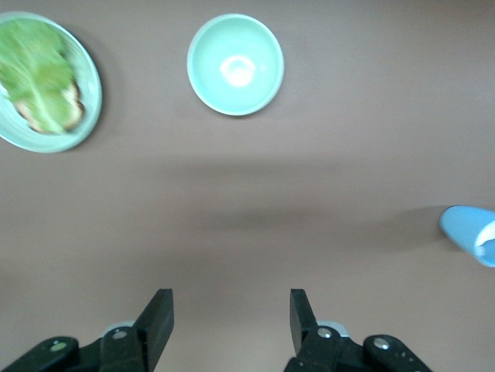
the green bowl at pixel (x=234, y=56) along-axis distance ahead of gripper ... 313 mm
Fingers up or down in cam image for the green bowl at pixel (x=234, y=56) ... Up
